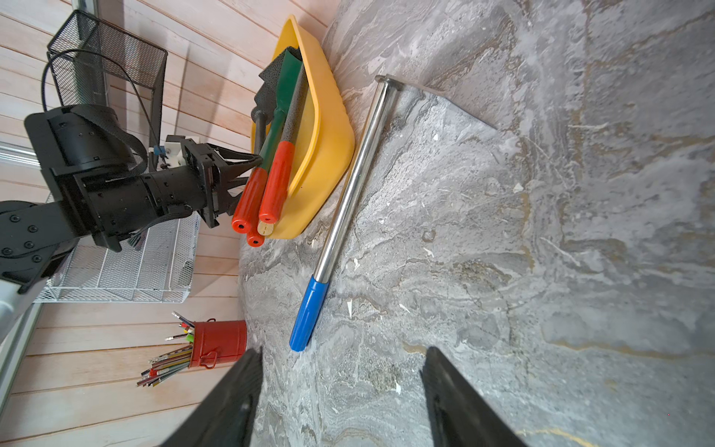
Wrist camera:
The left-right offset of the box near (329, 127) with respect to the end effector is 20 millimeters to the left.
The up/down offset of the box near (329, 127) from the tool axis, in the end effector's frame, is 46 millimeters up.
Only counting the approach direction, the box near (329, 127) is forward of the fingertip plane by 259 millimeters.
